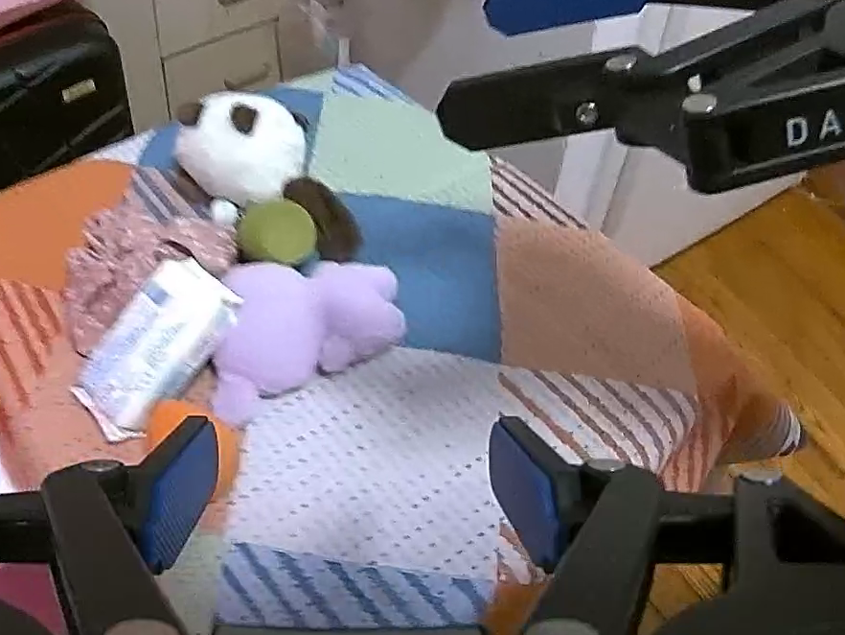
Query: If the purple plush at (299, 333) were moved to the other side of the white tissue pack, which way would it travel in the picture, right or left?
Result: Left
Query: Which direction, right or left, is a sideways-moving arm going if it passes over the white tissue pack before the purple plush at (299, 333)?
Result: Right
